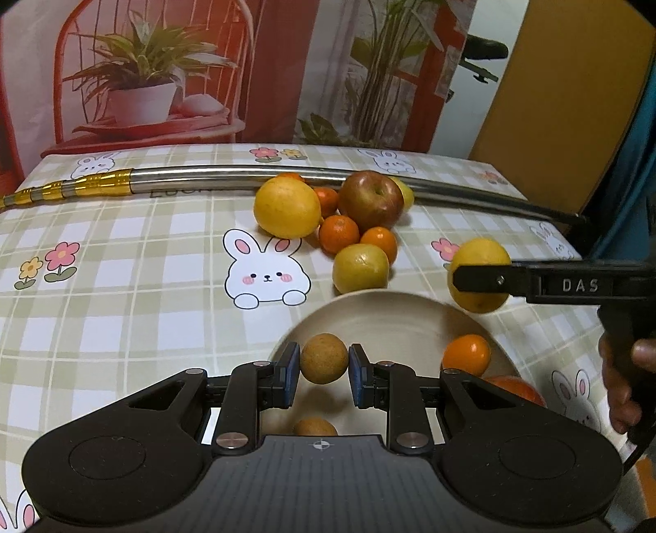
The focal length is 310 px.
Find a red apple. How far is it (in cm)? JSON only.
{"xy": [370, 200], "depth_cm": 27.3}
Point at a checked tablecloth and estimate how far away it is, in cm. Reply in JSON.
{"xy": [123, 267], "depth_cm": 22.9}
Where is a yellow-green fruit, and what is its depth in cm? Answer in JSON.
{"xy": [360, 269], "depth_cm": 23.1}
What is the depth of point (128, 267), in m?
0.229
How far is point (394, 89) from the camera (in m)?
0.608
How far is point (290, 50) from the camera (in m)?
0.484
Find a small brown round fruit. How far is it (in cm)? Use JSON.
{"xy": [324, 358], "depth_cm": 14.6}
